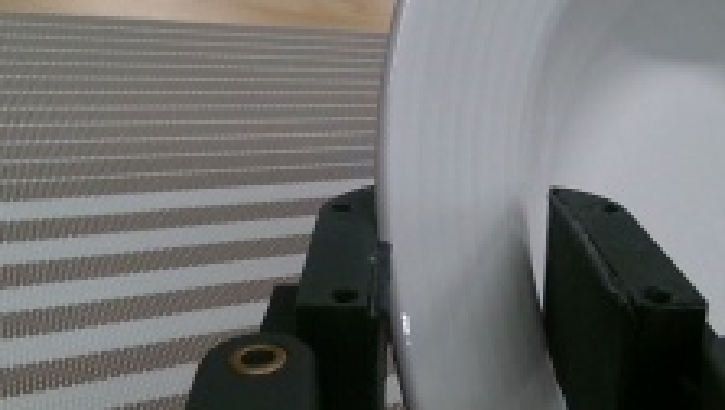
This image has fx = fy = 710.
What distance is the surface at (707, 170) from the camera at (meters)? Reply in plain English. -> The surface at (707, 170) has a depth from the camera of 0.164 meters.
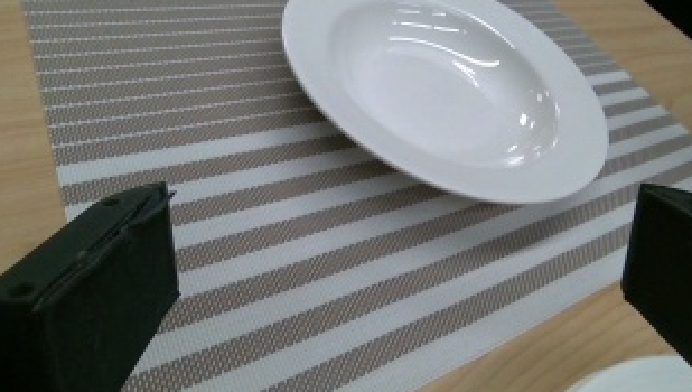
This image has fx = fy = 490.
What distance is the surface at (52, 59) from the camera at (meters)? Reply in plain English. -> The surface at (52, 59) has a depth from the camera of 0.255 meters.
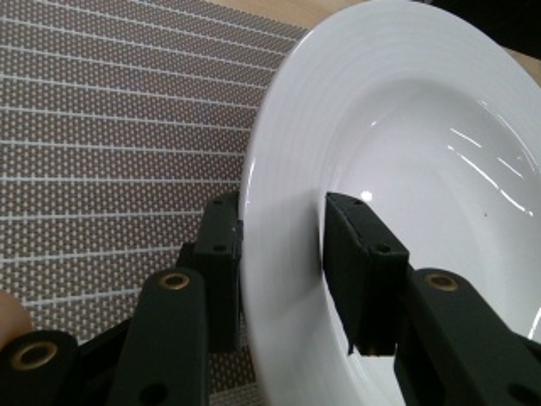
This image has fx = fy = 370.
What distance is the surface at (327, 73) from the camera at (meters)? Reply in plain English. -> The surface at (327, 73) has a depth from the camera of 0.119 meters.
